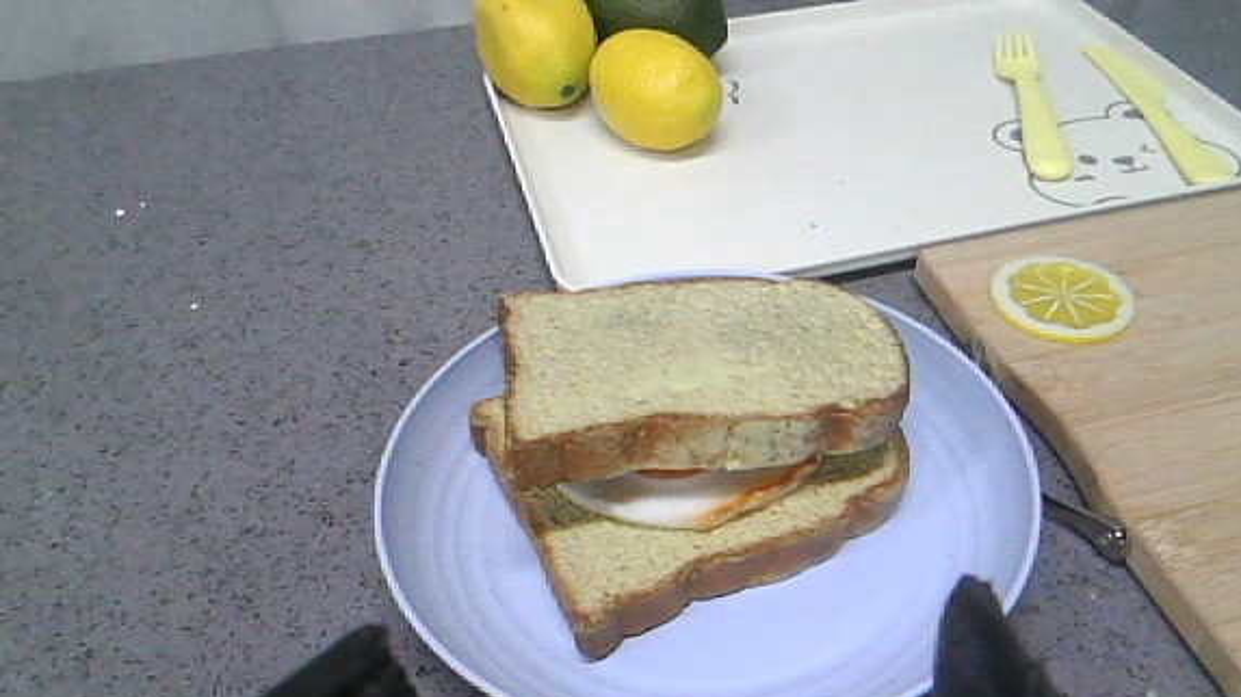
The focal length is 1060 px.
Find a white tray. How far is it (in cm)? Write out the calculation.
Location: (858, 150)
Edge pixels: (526, 198), (1174, 68)
Size in pixels = sqrt((1174 - 526)^2 + (198 - 68)^2) = 661 px
True size ≈ 37.9 cm
Depth = focal length * true size / size in pixels = 1060 * 37.9 / 661 = 60.8 cm
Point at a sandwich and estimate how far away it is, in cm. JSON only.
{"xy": [689, 438], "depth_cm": 34.0}
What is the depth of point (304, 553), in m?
0.383
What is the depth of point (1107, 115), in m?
0.594
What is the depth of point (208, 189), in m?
0.565
